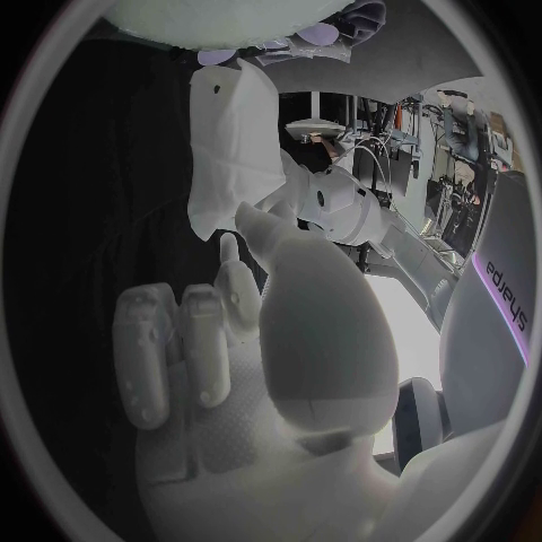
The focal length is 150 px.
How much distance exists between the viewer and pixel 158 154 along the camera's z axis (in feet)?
1.44

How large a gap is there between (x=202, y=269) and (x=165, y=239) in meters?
0.32

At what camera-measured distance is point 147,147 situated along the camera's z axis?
38.1 cm

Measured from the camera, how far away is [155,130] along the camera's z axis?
15.31 inches

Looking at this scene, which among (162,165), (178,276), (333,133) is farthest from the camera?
(333,133)

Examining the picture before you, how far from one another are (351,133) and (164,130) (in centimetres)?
135.1

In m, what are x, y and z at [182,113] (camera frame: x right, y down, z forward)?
(-0.382, -0.571, 0.482)

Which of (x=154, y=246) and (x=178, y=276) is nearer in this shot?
(x=154, y=246)

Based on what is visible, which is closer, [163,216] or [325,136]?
[163,216]

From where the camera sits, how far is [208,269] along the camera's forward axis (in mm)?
912

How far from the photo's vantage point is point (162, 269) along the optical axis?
55.6cm

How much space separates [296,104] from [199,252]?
2555mm

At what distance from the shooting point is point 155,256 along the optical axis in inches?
20.27

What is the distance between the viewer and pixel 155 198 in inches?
18.63

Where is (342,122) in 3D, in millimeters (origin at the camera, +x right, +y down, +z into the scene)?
(804, -1261, 1199)

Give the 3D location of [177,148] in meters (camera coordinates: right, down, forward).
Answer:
(-0.393, -0.435, 0.522)

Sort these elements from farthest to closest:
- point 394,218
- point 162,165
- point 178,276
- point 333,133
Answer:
point 333,133 → point 178,276 → point 162,165 → point 394,218

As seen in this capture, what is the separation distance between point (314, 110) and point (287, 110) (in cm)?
128.2

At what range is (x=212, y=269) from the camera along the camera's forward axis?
96.4 cm

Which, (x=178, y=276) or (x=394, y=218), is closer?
(x=394, y=218)

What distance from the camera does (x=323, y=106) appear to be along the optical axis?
1231mm

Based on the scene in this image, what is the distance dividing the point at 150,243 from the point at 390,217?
2.664 feet

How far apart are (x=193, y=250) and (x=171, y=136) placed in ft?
1.53
